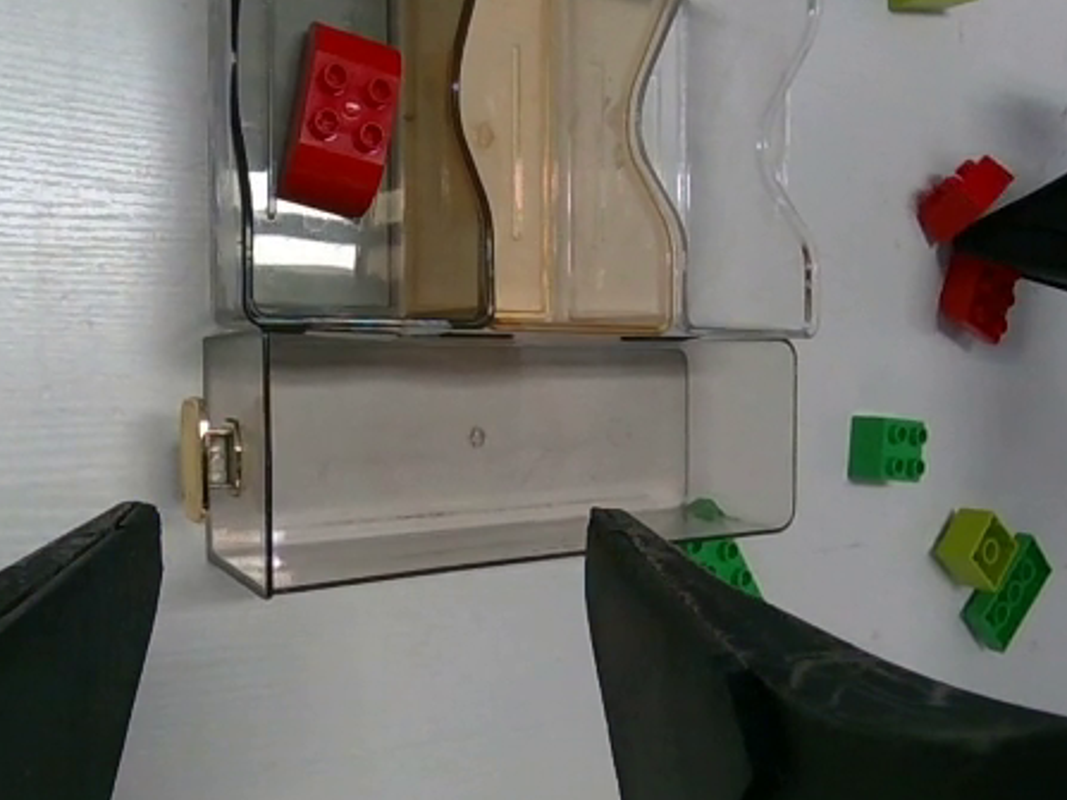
<question>If the photo were rotated 90 degrees clockwise, which would be further left: the red lego at (349, 91) or the small green brick at (996, 614)?
Options: the red lego | the small green brick</question>
<answer>the small green brick</answer>
<question>If you rotated the image a full 360 degrees, which side of the small green brick at (996, 614) would the red lego at (349, 91) be on, left or right?
Options: right | left</question>
<answer>left</answer>
<question>To shrink the gap between the red lego at (349, 91) and the small green brick at (996, 614), which way in the picture should the red lego at (349, 91) be slid, right or left?
Options: right | left</question>
<answer>right</answer>
<question>If the photo is cropped starting at the lower edge, would the small green brick at (996, 614) be removed before the small red studded plastic brick at (958, 199)?
Options: no | yes</question>
<answer>yes</answer>
